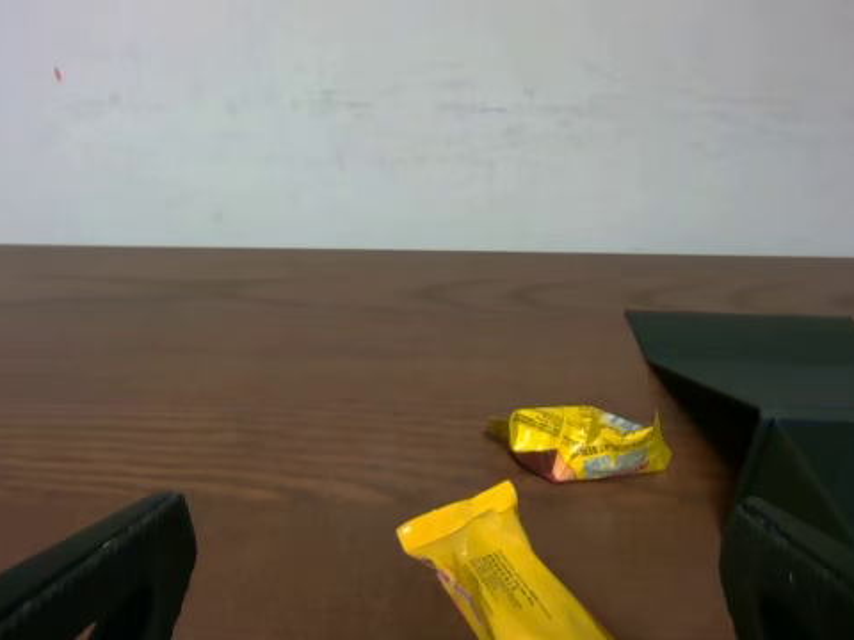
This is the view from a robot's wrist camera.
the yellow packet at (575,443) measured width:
1.7 inches
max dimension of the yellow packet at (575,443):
3.5 inches
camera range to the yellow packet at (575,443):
13.0 inches
